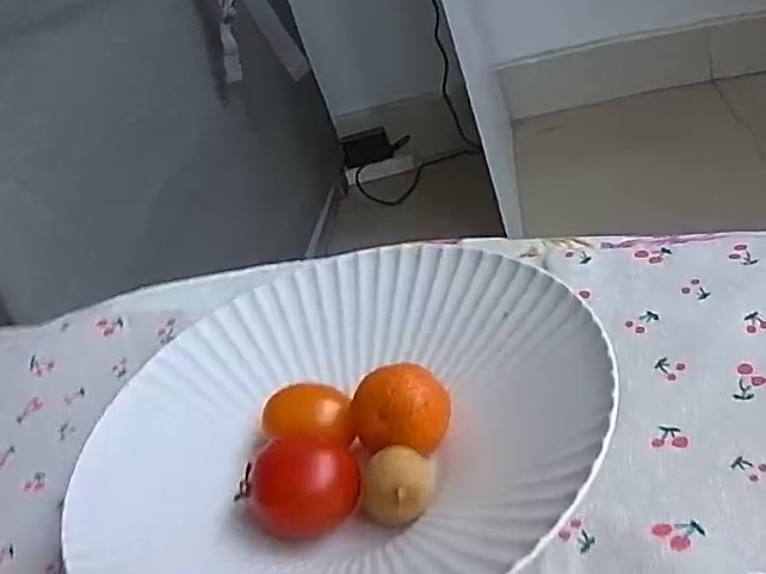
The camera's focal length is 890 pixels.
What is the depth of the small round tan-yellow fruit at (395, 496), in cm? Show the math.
Actual span ≈ 2.8 cm
Edge pixels: (390, 526), (406, 447)
Span in pixels = √((406 - 390)² + (526 - 447)²) = 81 px
Distance from the camera = focal length · actual span / span in pixels = 890 · 2.8 / 81 = 30.8 cm
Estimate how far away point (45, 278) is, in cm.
54.2
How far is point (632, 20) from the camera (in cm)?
124.0
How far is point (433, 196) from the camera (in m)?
1.200
